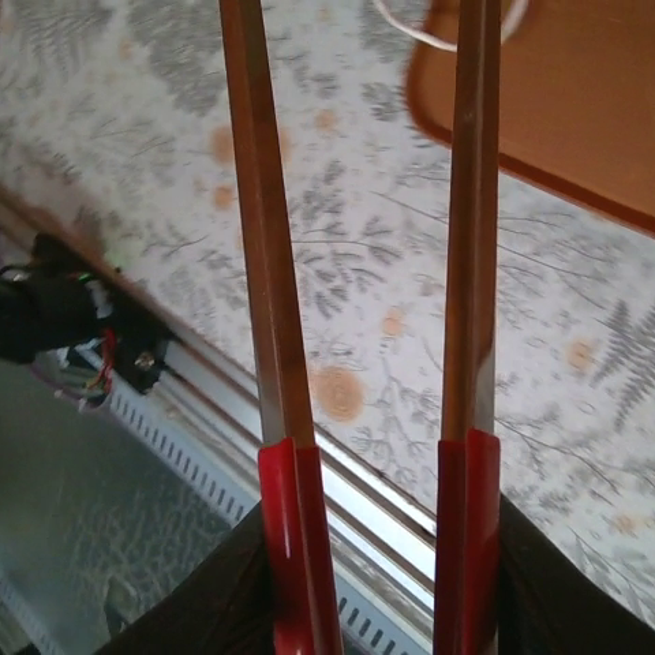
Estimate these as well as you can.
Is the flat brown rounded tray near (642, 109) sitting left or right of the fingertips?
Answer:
right
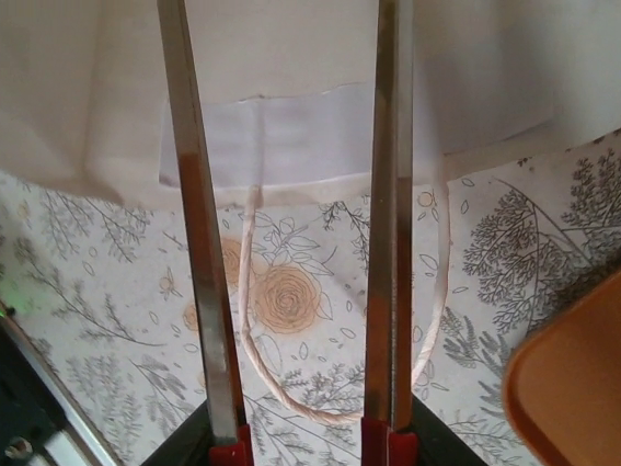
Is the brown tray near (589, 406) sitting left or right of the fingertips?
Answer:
right
